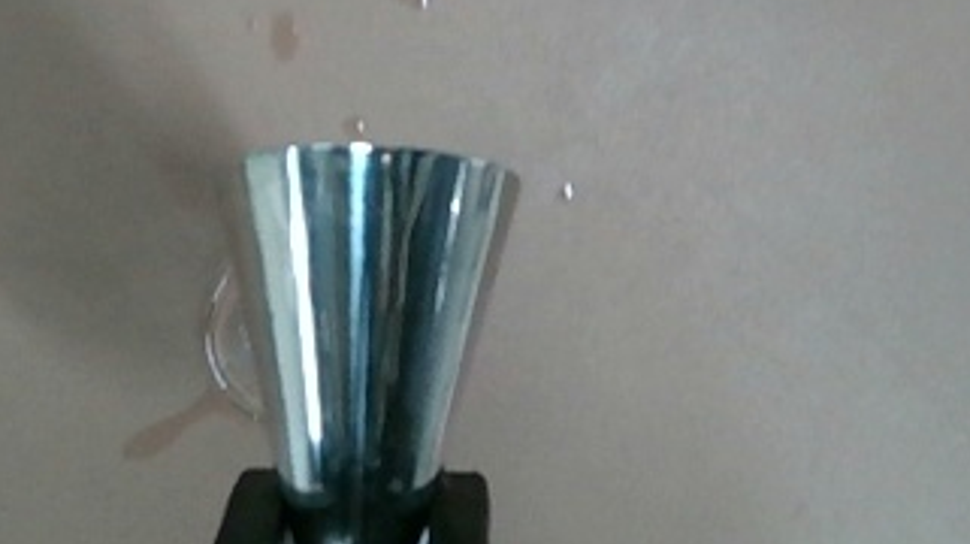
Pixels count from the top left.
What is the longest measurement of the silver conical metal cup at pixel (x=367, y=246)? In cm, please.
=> 4.5 centimeters.
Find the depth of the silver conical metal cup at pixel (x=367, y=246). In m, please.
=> 0.141 meters.
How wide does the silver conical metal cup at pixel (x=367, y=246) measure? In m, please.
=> 0.027 meters.
